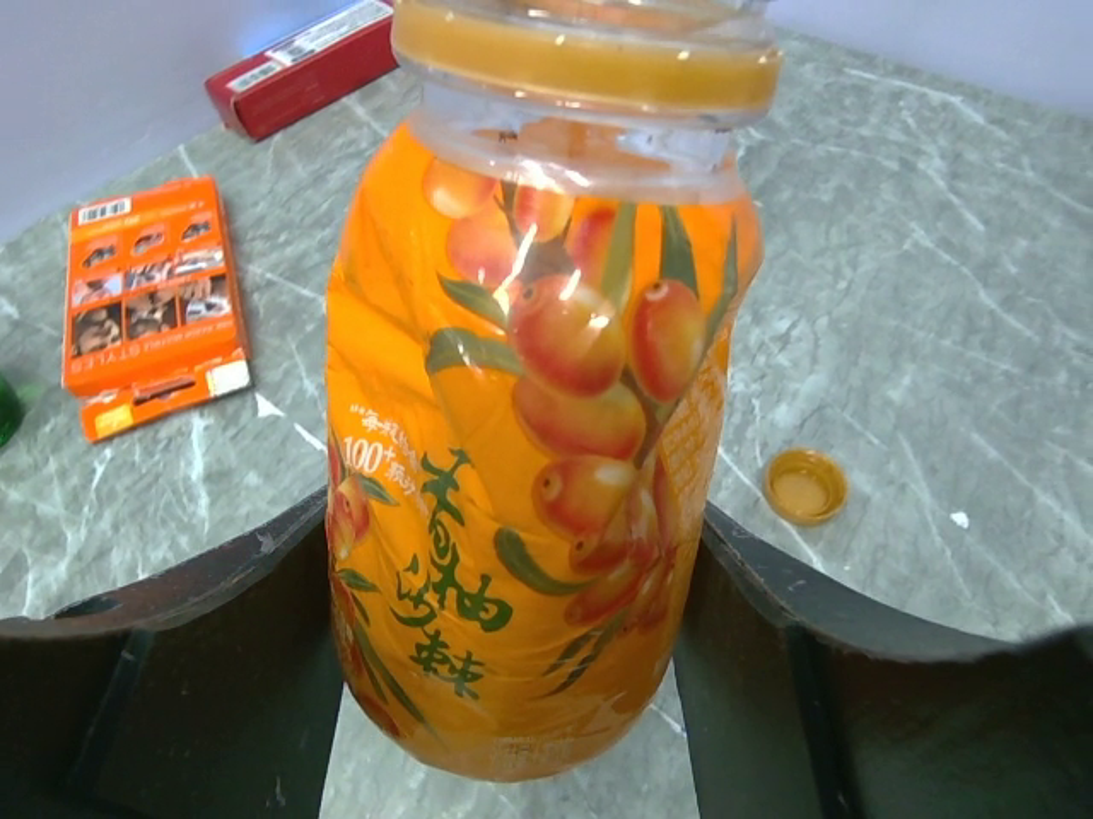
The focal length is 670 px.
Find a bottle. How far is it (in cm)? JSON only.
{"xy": [549, 260], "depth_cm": 6.7}
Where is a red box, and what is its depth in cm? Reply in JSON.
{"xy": [267, 92], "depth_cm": 54.1}
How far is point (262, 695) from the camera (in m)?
0.090
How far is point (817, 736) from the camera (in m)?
0.064
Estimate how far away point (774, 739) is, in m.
0.075
